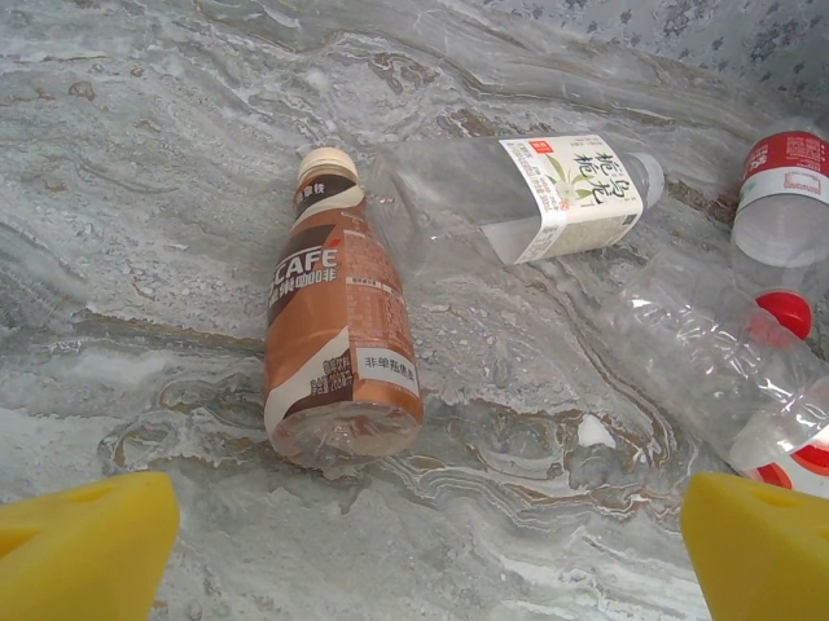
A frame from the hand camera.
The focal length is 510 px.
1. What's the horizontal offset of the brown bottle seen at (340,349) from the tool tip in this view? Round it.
3 cm left
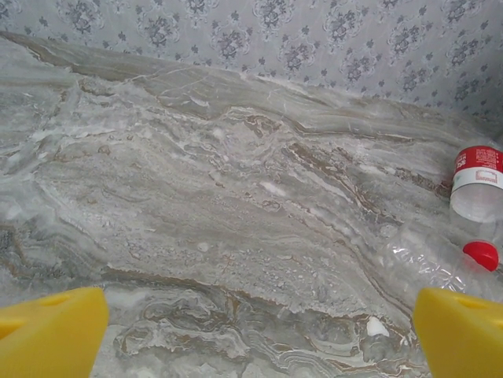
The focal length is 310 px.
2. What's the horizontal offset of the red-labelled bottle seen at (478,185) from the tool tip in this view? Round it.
27 cm right
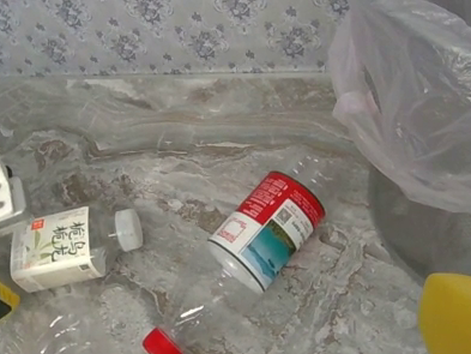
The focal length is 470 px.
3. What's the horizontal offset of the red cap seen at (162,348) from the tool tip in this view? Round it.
2 cm left
